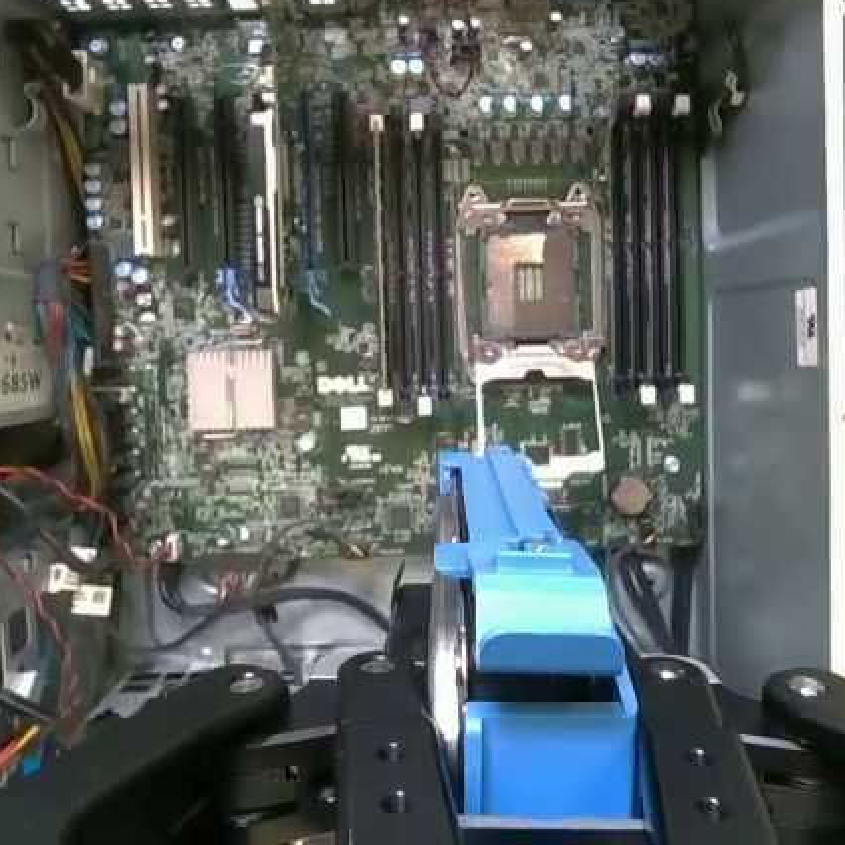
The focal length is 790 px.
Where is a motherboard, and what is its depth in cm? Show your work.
Location: (399, 292)
Endpoints: (96, 279), (699, 257)
Size in the image = √((699 − 96)² + (279 − 257)²) = 603 px
Real size ≈ 32.3 cm
Distance from the camera = focal length × real size ÷ size in the image = 790 × 32.3 ÷ 603 = 42.3 cm
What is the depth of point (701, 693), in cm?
10.3
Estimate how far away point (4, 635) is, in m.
0.336
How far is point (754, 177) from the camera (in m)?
0.371
